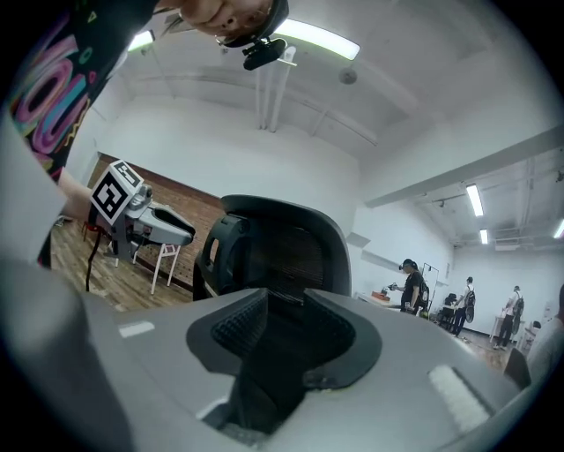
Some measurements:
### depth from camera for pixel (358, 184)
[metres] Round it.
It's roughly 2.18 m from the lens.

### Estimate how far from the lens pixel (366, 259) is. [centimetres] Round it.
The depth is 206 cm.

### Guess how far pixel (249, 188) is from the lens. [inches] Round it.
It's 70 in away.

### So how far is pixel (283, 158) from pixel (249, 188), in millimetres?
Best guess: 708 mm.

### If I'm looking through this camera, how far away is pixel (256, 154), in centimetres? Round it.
Its depth is about 184 cm.

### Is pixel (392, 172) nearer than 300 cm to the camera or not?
Yes.

